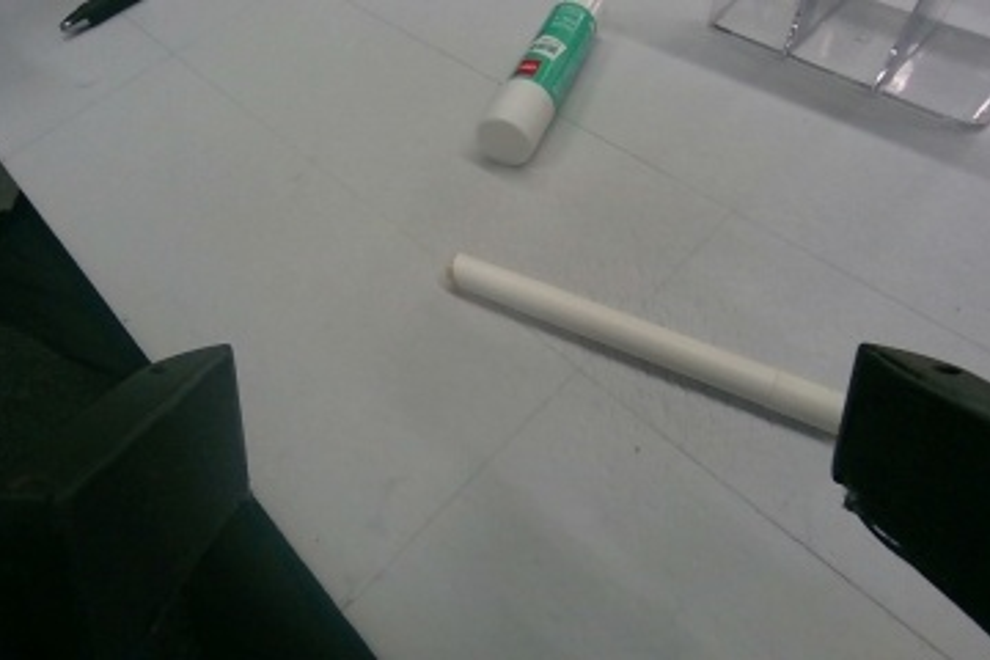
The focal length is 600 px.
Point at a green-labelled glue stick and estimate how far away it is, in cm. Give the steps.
Position in the image: (529, 97)
Edge pixels: (519, 64), (567, 92)
Size in the image = √((567 - 519)² + (92 - 64)²) = 56 px
Physical size ≈ 2.3 cm
Distance = focal length × physical size / size in the image = 600 × 2.3 / 56 = 24.6 cm
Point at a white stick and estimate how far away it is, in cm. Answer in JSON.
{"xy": [776, 391], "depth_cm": 18.8}
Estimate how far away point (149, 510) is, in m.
0.07
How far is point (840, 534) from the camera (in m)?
0.17
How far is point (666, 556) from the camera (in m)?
0.18
